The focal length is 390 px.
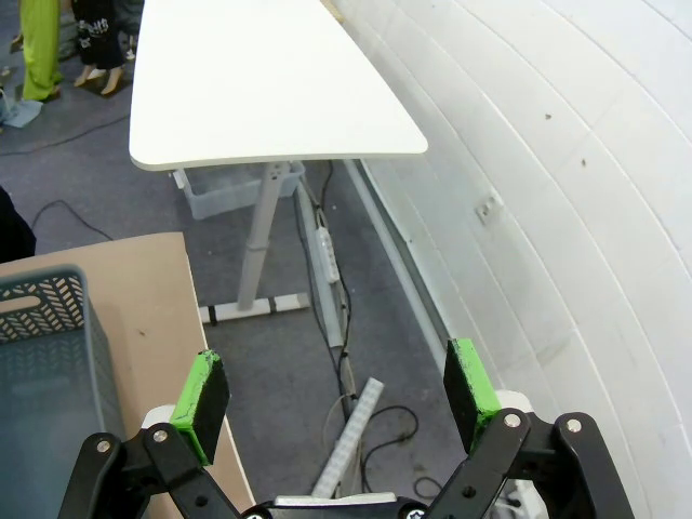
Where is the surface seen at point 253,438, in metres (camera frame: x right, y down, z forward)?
(-0.308, 0.562, 1.227)

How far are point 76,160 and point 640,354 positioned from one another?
92.16 inches

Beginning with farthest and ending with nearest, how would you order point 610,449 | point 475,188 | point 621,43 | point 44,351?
1. point 475,188
2. point 610,449
3. point 621,43
4. point 44,351

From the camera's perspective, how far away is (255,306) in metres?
1.43

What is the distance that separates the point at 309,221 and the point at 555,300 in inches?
43.00

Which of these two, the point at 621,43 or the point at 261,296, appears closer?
the point at 621,43

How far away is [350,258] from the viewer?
5.685 feet

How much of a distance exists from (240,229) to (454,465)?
1.31 metres

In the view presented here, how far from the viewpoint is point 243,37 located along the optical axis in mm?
867

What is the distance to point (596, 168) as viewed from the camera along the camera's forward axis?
35.11 inches

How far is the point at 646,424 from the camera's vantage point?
0.82 metres

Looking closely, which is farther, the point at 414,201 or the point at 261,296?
the point at 414,201

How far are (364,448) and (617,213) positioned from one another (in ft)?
3.67

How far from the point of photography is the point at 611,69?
0.77m

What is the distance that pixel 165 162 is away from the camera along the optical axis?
57.8cm

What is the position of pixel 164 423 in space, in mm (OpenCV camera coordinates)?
(-48, 41, 93)

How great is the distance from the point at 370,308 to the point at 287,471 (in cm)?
73.6

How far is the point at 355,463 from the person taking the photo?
128.2 cm

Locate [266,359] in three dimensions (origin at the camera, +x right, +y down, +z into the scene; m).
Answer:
(-0.283, 0.317, 1.383)

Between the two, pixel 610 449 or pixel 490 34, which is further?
pixel 490 34

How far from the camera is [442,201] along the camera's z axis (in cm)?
153.5

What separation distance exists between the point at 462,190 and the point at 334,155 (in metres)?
0.84

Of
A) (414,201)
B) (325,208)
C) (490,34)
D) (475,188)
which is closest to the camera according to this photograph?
(490,34)
